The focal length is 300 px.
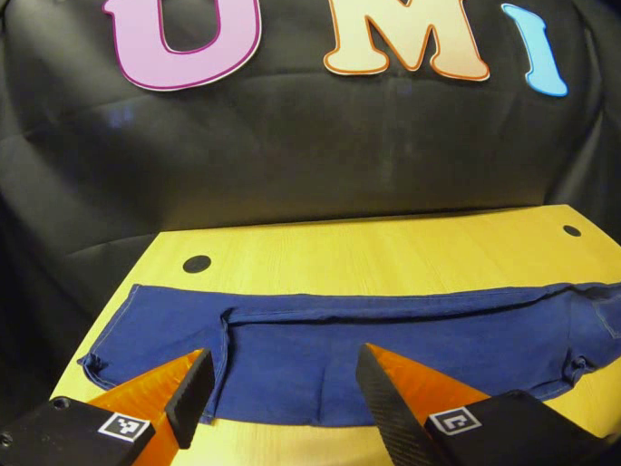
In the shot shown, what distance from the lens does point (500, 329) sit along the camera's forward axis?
273 millimetres

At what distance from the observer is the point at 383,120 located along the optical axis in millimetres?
460

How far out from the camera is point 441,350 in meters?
0.26

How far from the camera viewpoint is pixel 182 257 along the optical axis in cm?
51.5

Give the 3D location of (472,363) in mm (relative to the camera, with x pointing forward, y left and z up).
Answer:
(238, -172, -150)

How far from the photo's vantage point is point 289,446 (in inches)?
8.00

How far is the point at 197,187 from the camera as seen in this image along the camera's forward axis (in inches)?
20.48

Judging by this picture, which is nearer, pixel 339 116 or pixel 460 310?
pixel 460 310

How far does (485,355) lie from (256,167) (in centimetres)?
47.9

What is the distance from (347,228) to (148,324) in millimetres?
406

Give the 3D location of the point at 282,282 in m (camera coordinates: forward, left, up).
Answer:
(0.438, 0.042, -0.086)

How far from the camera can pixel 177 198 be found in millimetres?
531

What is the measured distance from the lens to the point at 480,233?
52.1cm

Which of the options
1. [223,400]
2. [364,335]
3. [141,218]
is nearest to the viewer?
[223,400]

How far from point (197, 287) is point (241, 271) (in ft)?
0.26

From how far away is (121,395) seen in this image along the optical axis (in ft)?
0.26

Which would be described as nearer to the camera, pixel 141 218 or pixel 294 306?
pixel 294 306

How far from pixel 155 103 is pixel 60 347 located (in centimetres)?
80.6

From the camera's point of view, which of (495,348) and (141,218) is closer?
(495,348)

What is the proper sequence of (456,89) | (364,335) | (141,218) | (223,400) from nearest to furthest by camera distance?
(223,400) < (364,335) < (456,89) < (141,218)

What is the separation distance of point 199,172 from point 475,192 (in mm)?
573

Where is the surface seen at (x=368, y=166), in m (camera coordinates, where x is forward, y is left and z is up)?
(0.512, -0.108, 0.138)

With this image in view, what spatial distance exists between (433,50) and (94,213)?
0.80 meters
